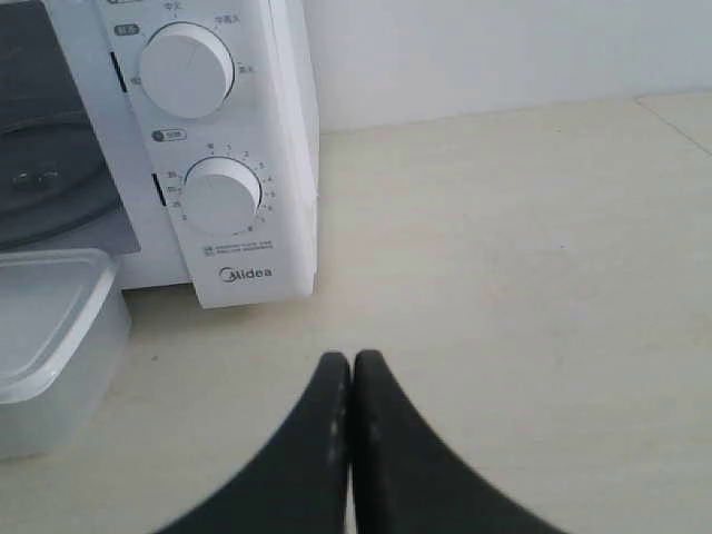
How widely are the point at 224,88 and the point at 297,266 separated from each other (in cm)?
13.7

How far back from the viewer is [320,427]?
0.084 meters

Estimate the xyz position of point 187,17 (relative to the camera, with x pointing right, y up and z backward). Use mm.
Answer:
(-84, 115, -279)

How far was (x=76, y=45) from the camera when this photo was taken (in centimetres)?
31.3

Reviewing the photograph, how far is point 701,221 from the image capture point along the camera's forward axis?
0.461 metres

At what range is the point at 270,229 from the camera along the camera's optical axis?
1.179ft

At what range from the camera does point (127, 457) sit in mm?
329

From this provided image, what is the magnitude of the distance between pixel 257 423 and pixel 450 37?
1.557 feet

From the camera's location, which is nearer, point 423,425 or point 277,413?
point 423,425

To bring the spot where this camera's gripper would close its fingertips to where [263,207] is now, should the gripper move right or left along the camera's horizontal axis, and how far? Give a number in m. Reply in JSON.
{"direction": "left", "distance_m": 0.057}

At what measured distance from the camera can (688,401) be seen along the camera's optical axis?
12.64 inches

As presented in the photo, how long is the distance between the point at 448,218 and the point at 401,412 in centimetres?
42.4

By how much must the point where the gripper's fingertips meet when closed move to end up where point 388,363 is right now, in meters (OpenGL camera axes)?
(0.024, -0.047, -0.246)

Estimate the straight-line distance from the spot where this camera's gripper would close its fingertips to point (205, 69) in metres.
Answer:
0.218

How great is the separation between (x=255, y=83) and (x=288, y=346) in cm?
18.4

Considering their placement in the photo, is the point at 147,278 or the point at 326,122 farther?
the point at 326,122

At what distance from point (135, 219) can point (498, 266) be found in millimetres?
278

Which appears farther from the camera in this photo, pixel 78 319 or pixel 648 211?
pixel 648 211

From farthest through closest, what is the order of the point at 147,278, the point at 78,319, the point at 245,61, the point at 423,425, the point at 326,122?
the point at 326,122
the point at 147,278
the point at 78,319
the point at 245,61
the point at 423,425

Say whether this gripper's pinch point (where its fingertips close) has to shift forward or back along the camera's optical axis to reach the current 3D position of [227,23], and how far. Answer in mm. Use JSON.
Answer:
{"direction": "forward", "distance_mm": 163}

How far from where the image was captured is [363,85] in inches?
25.48

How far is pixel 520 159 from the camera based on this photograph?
58.4 centimetres

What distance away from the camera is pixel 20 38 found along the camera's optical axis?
1.894 feet

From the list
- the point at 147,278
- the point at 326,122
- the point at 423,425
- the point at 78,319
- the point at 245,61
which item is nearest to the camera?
the point at 423,425

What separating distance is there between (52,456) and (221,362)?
0.113 m

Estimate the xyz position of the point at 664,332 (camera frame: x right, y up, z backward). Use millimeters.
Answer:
(206, -58, -366)

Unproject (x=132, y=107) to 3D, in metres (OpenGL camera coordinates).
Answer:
(-0.124, 0.077, -0.309)
